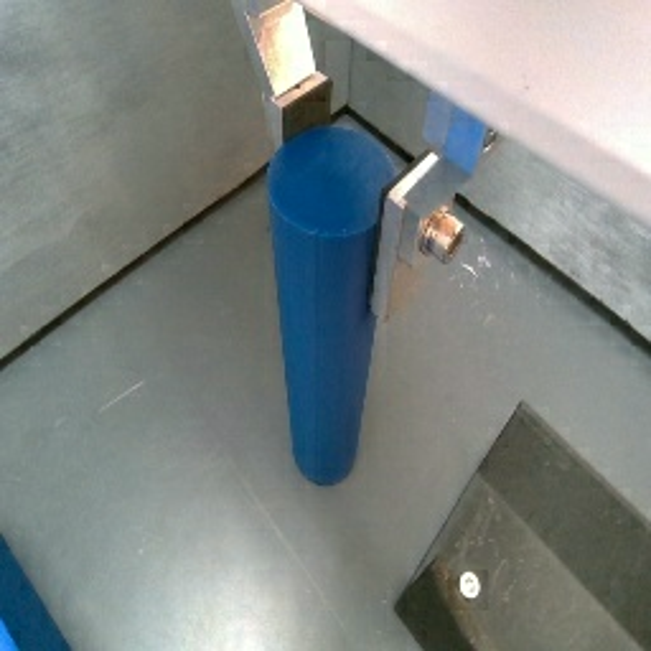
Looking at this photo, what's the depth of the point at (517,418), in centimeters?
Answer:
22
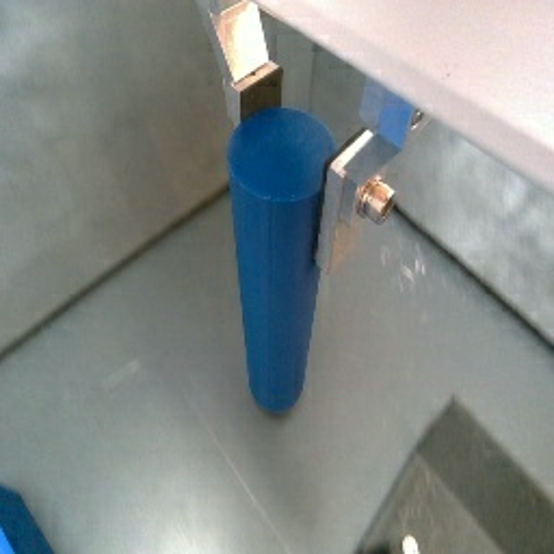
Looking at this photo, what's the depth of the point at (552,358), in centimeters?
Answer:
29
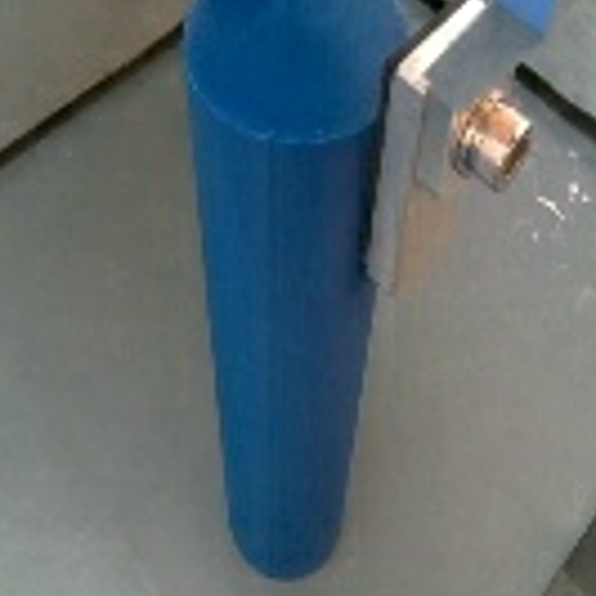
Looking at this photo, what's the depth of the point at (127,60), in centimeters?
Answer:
34
